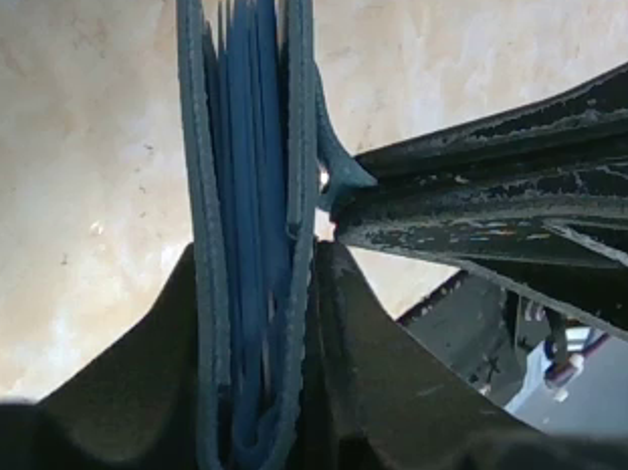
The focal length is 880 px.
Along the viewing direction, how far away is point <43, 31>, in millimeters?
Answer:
206 millimeters.
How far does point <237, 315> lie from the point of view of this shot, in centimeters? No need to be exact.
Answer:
Roughly 10 centimeters from the viewpoint.
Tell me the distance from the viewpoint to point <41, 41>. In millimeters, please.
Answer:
About 207 millimeters.
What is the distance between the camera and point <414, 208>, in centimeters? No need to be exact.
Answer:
I'd say 15 centimeters.
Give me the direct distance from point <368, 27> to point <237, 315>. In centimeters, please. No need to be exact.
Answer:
23 centimeters
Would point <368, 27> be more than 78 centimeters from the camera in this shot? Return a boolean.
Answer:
False
